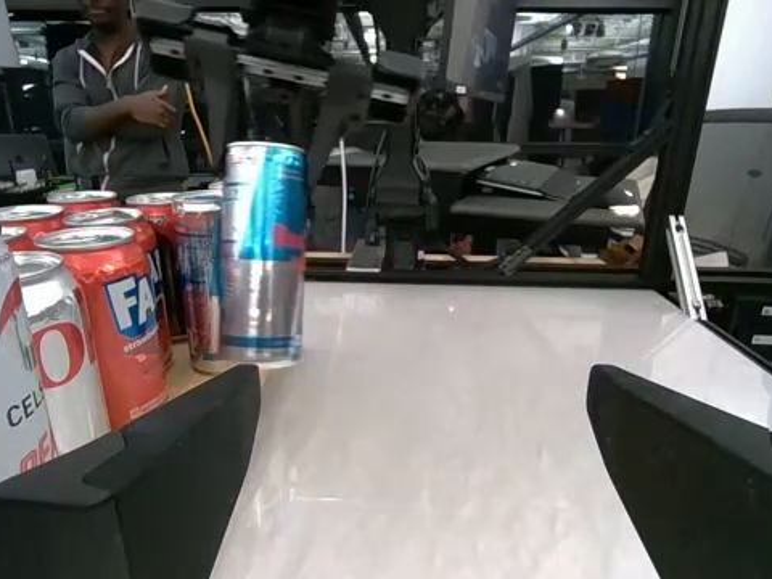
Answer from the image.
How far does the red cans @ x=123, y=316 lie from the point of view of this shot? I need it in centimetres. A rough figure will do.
Approximately 30 centimeters
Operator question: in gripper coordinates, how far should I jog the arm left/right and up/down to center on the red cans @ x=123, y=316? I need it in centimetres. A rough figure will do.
Left: 15 centimeters, then down: 6 centimeters
